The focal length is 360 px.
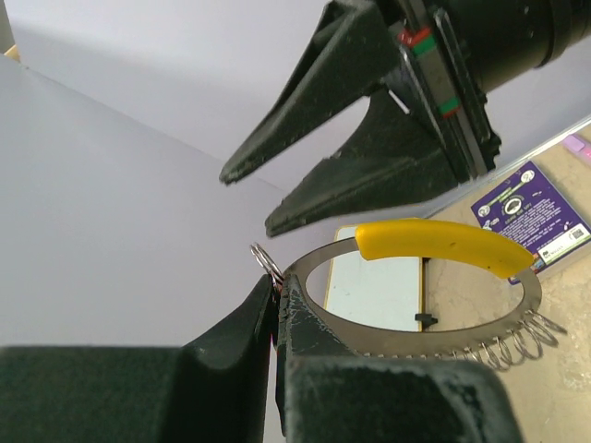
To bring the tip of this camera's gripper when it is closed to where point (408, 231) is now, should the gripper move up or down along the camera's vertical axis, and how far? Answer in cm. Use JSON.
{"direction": "up", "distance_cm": 2.2}

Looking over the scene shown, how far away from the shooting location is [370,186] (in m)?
0.14

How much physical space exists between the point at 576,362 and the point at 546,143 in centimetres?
38.8

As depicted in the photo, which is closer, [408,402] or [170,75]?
[408,402]

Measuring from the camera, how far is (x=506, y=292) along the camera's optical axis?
1.887 ft

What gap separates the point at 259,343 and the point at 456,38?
0.367 ft

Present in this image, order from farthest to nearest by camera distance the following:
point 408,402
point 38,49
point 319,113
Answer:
1. point 38,49
2. point 319,113
3. point 408,402

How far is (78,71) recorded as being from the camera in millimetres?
736

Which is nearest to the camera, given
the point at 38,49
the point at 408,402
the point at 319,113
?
the point at 408,402

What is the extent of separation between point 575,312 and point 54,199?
0.86 meters

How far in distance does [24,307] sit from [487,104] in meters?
0.85

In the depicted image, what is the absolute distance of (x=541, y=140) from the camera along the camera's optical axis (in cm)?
67.0

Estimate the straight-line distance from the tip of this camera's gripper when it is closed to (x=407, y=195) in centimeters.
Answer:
6.3

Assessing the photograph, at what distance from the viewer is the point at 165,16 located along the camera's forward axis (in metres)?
0.61

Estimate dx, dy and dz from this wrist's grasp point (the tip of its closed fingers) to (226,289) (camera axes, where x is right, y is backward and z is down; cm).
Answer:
(-14.3, -59.4, 10.9)

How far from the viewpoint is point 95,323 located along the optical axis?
60.2 cm

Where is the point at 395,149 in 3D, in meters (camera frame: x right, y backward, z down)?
(0.038, -0.143, -0.030)

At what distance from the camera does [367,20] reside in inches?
4.26

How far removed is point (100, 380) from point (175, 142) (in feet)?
2.89

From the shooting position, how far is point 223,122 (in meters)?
0.78

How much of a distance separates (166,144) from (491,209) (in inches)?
27.49

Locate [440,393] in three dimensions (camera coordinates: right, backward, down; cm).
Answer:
(1.2, -3.0, 1.4)

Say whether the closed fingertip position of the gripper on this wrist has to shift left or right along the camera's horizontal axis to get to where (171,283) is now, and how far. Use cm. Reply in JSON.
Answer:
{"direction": "left", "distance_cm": 24.1}

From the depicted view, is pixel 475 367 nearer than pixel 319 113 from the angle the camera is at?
Yes

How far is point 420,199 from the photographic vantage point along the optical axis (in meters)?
0.14

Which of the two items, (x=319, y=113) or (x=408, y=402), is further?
(x=319, y=113)

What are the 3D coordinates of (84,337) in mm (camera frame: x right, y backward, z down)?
(-355, -585, 186)
